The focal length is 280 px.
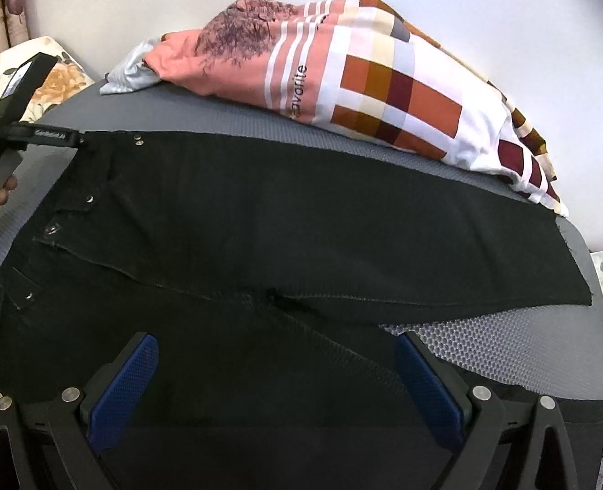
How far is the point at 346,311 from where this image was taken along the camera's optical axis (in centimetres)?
19.1

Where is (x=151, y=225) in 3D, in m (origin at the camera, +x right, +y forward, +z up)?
(-0.123, 0.207, 0.017)

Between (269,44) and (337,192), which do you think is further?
(269,44)

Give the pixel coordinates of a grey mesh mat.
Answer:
(504, 344)

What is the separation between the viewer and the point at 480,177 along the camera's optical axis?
1.215 feet

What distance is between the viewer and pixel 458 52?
351 millimetres

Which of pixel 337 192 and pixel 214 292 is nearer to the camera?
pixel 214 292

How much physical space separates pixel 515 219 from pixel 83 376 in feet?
1.656

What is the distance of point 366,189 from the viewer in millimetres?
281

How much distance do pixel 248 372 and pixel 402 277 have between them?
0.462 ft

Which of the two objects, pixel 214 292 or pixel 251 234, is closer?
pixel 214 292

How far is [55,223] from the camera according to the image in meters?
0.193

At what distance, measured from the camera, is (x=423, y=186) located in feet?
1.000

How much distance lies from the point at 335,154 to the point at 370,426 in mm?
275

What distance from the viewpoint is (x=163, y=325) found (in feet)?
0.529

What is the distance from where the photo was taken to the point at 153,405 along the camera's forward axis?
0.128m

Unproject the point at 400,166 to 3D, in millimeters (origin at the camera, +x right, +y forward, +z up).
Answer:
(123, 323, 97)

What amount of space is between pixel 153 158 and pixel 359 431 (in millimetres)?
310
